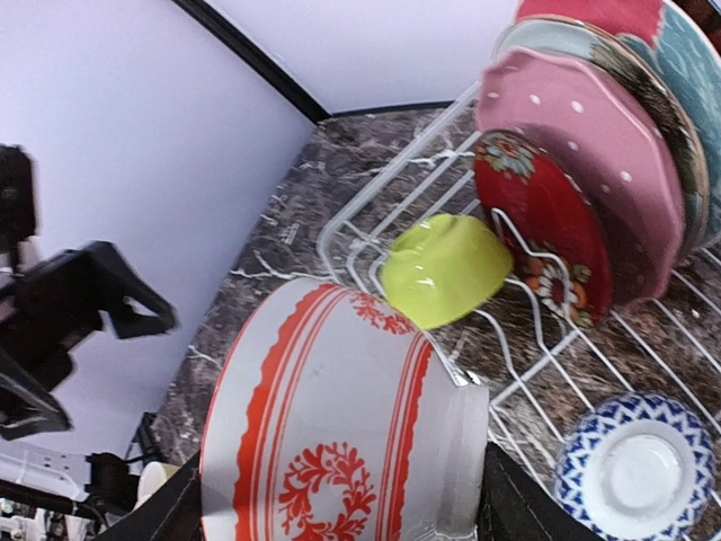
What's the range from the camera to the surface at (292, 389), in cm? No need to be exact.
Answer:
8cm.
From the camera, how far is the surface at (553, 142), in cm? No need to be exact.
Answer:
23cm.
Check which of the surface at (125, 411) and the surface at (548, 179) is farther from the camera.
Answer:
The surface at (125, 411).
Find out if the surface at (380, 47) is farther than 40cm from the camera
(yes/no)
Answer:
Yes.
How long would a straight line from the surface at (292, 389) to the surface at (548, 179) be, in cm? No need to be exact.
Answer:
21cm.
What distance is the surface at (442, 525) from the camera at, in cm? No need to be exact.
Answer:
8cm.
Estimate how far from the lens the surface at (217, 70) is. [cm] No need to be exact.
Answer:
63cm.
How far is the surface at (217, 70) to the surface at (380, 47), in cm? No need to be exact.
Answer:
32cm.
